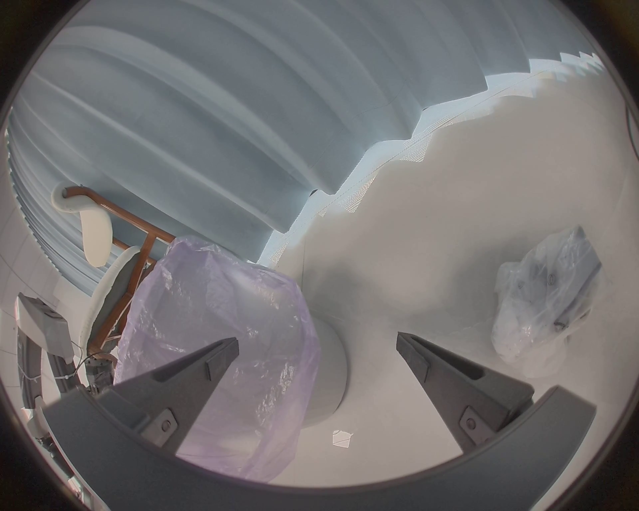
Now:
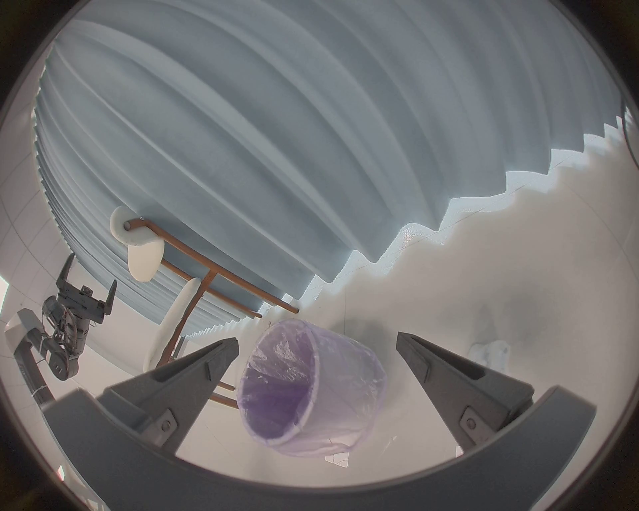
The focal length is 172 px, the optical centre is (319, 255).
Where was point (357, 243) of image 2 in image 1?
[304, 166]
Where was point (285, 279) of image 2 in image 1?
[239, 240]
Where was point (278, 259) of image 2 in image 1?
[223, 213]
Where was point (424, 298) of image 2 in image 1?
[403, 219]
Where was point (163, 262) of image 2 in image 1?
[114, 241]
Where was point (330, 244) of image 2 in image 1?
[279, 182]
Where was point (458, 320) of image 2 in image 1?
[461, 237]
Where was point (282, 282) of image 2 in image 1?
[236, 244]
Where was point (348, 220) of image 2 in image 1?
[286, 134]
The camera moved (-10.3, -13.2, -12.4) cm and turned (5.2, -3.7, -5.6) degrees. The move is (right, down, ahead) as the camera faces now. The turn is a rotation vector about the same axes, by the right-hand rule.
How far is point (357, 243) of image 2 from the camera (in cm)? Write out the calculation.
In image 1: (304, 166)
Lens distortion: too large to triangulate
Depth by eye ≈ 50.0 cm
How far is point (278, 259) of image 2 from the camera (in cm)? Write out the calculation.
In image 1: (223, 213)
Lens distortion: too large to triangulate
Depth by eye ≈ 66.4 cm
